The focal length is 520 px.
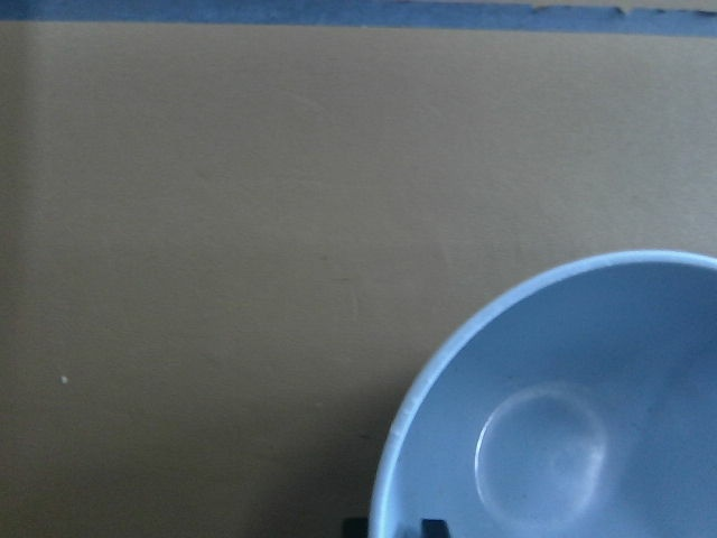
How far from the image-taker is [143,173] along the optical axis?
17.3 centimetres

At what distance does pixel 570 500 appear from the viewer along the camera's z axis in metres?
0.17

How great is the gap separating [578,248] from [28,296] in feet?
0.60

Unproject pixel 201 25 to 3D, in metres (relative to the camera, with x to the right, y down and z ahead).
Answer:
(-0.053, -0.084, 0.176)

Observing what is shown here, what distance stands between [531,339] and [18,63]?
18.9cm

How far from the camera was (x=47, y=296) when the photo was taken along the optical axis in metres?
0.17

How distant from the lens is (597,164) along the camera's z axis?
0.18 m

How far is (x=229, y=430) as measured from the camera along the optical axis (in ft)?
0.56

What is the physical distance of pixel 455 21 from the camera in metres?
0.18

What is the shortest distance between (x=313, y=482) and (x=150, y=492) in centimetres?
5.2

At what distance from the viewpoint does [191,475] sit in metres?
0.17

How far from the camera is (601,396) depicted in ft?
0.54

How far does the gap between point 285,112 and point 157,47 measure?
4.8cm

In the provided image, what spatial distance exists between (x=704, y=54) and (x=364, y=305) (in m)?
0.15

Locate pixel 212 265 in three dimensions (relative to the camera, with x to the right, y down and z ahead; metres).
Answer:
(-0.048, -0.002, 0.172)

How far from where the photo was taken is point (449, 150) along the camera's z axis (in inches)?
6.95

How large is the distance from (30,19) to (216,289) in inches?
4.38

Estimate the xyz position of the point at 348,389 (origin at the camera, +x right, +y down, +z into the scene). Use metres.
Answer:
(-0.003, 0.039, 0.172)
